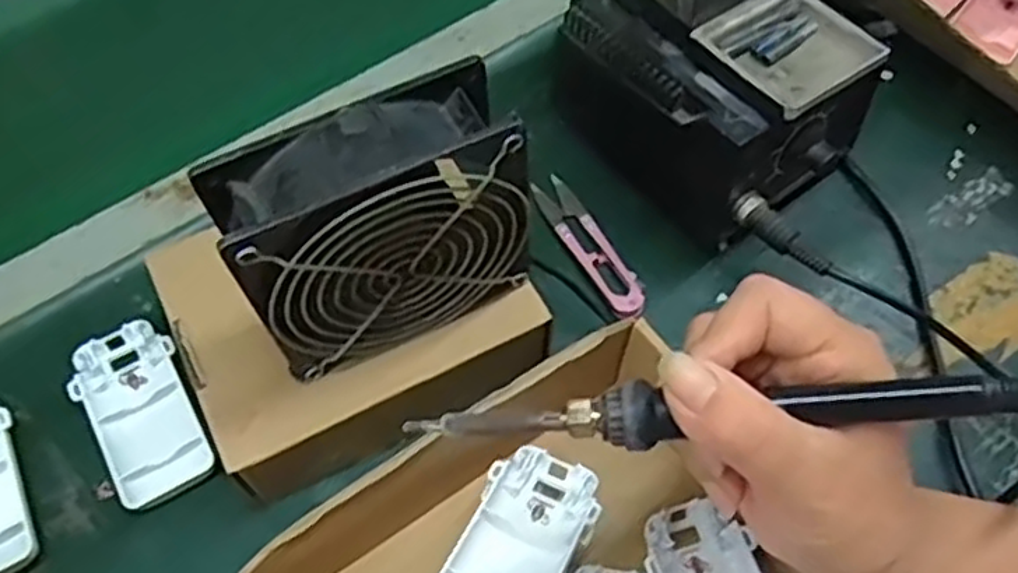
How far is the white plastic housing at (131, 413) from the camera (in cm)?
43.3
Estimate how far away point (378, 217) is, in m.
0.34
